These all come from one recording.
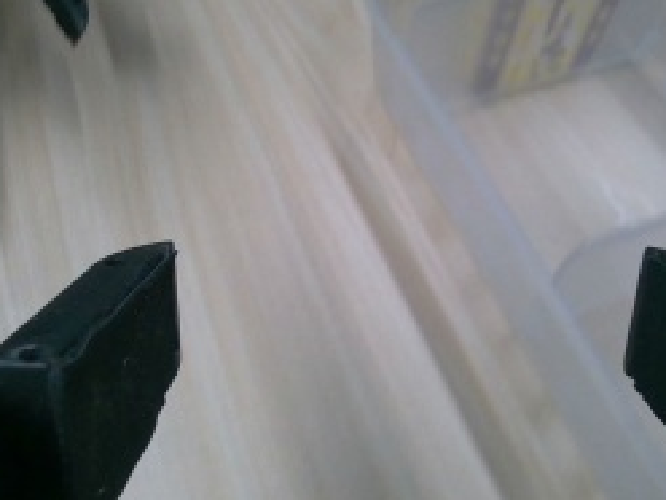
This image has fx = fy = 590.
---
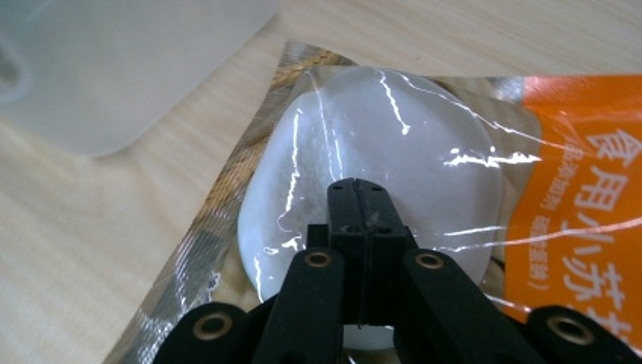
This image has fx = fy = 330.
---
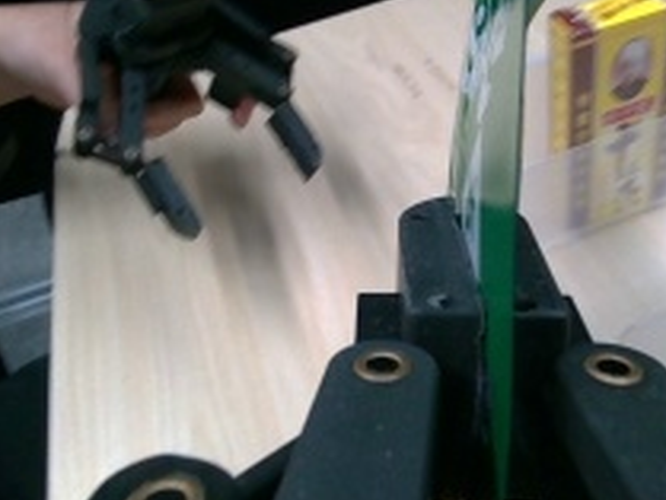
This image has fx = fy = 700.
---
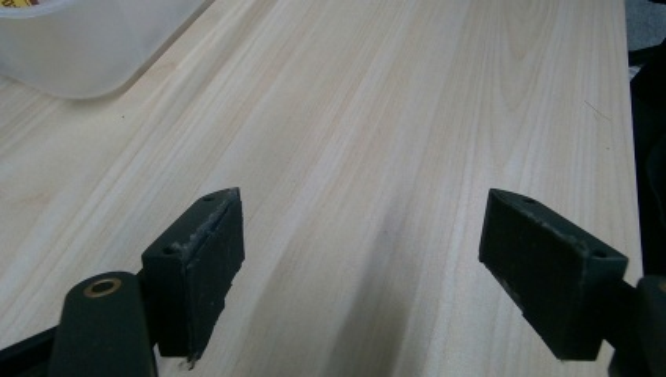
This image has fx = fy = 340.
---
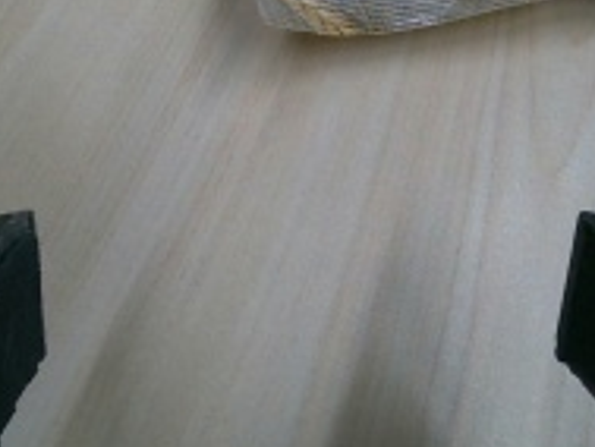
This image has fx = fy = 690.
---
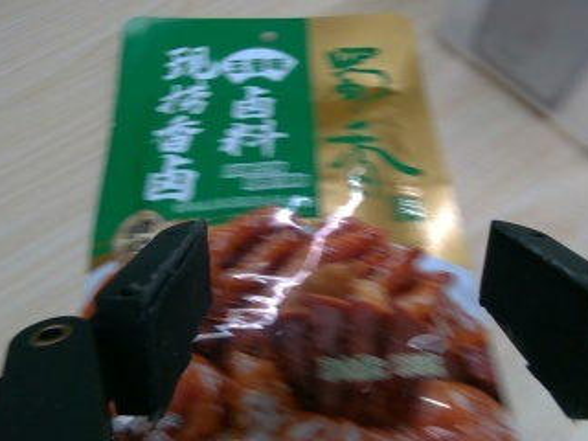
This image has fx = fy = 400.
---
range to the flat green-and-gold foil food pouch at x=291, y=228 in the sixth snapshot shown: 6.6 inches
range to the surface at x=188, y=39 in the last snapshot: 9.0 inches
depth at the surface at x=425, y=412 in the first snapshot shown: 7.4 inches
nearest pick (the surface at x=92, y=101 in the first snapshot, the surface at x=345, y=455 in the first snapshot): the surface at x=345, y=455 in the first snapshot
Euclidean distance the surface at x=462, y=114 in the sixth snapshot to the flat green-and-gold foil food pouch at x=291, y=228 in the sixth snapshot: 4.4 inches
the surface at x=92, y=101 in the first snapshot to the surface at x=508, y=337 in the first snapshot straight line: 7.8 inches
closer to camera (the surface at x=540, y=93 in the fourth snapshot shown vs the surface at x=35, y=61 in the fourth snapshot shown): the surface at x=35, y=61 in the fourth snapshot shown
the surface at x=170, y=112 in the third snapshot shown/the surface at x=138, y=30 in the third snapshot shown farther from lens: the surface at x=170, y=112 in the third snapshot shown
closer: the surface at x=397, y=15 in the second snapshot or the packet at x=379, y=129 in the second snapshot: the packet at x=379, y=129 in the second snapshot
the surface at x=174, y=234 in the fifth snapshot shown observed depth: 5.3 inches
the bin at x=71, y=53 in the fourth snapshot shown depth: 4.9 inches
